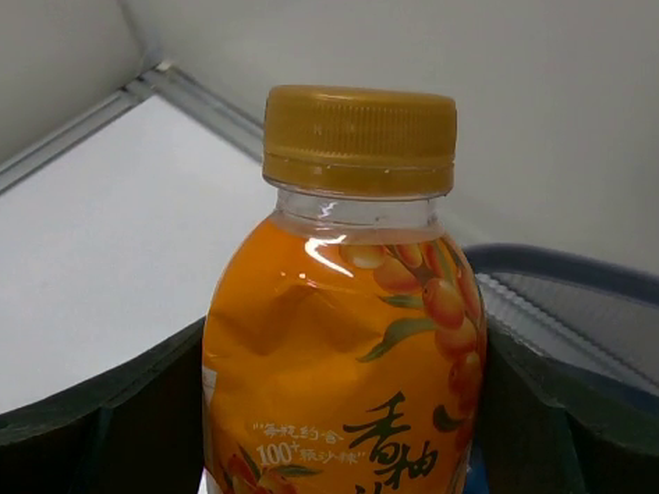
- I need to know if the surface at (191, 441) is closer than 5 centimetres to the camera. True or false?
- false
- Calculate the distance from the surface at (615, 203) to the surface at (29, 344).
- Measured in 3D, the distance from the surface at (615, 203) to the surface at (29, 344) is 59.1 centimetres.
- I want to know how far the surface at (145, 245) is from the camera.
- Relative to the camera, the surface at (145, 245) sits at a depth of 66.2 centimetres.
